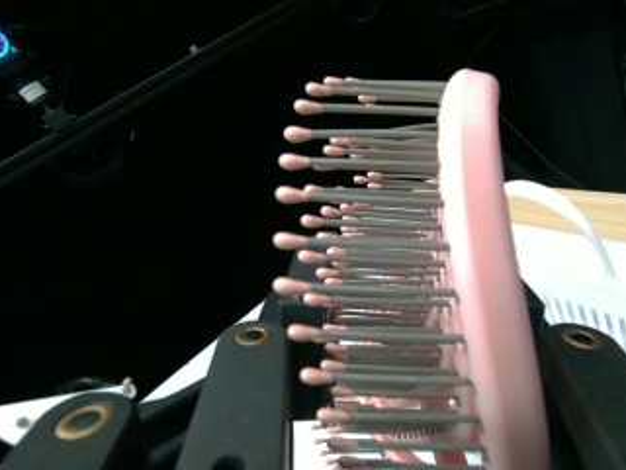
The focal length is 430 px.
distance camera point (x=576, y=173)
approximately 50.0 inches
Can you measure point (x=625, y=57) to point (x=447, y=34)?
approximately 19.4 inches
How far into the scene is point (x=562, y=116), counting from the camera?
approximately 47.3 inches
Please report the distance between the lens and point (x=625, y=57).
approximately 43.2 inches
how much farther is point (x=501, y=30) compared to point (x=564, y=296)
approximately 32.5 inches
Distance of point (x=576, y=173) relative to point (x=562, y=116)?
approximately 7.6 inches
